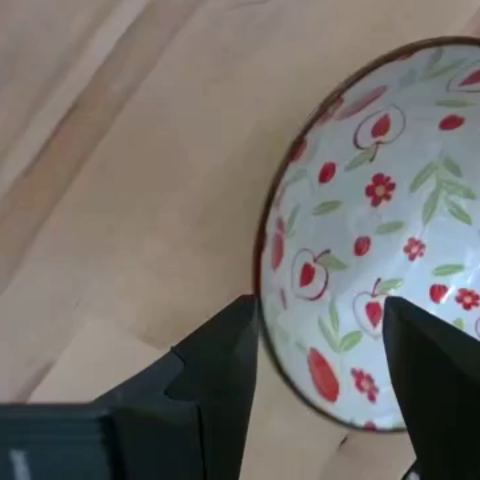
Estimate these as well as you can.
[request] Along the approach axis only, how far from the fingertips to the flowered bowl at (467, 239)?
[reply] Looks like 0.053 m.
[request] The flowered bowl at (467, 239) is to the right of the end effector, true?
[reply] yes
